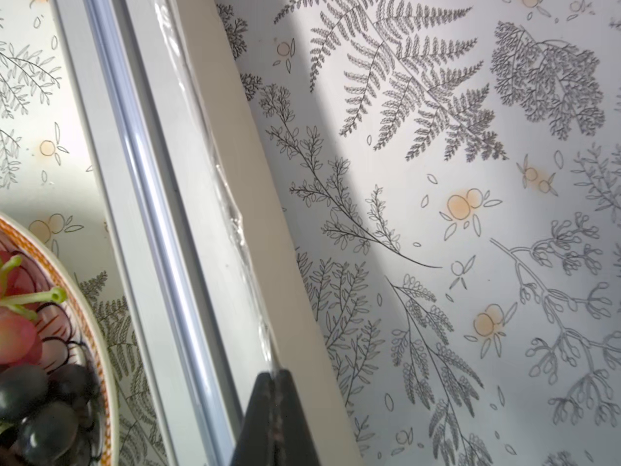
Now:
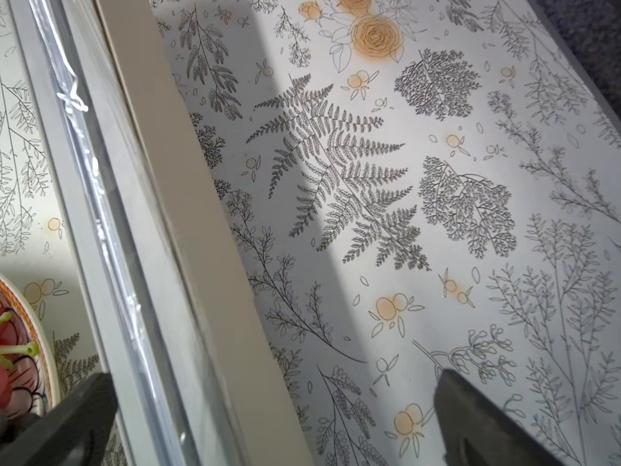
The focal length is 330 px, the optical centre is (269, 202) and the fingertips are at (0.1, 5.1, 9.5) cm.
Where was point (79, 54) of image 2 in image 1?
out of view
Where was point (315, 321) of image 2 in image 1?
[379, 229]
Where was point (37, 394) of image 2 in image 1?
[72, 343]
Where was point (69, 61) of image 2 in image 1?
out of view
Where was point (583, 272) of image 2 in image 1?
out of view
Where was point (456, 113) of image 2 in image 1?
out of view
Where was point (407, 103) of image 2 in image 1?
out of view
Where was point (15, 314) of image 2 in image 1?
[26, 257]
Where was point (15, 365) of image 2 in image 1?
[39, 314]
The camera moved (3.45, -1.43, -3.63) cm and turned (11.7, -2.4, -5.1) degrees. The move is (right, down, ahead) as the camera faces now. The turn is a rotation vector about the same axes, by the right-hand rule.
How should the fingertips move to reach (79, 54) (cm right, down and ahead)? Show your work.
Match in image 1: out of view, so can't triangulate
Depth by eye ≈ 13.4 cm
Right of the camera ≈ -7.7 cm
Down from the camera ≈ -5.6 cm
From the fingertips = (right, down, depth) − fingertips = (-7.7, -5.6, 13.4) − (0.1, 5.1, 9.5) = (-7.8, -10.7, 3.9) cm
Would the fingertips close on that exact spot? no
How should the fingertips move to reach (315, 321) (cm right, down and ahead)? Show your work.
Match in image 1: (379, 229)
Lens distortion: small
With the camera's turn undone = (379, 229) rotated by (-11.7, 2.4, 5.1) degrees = (394, 311)
Shift in x = 394 − 315 = 79 px
Pixels from centre = 394 − 269 = 125 px
Depth = (focal length × move right − pixels from centre × move ahead) ÷ shift = (330 × 3.45 − 125 × (-3.63)) ÷ 79 = (1138.5 − (-453.75)) ÷ 79 = 1592.25 ÷ 79 = 20.2 cm
Right of the camera ≈ 2.8 cm
Down from the camera ≈ 6.8 cm
From the fingertips = (right, down, depth) − fingertips = (2.8, 6.8, 20.2) − (0.1, 5.1, 9.5) = (2.7, 1.7, 10.7) cm
Would the fingertips close on that exact spot? no
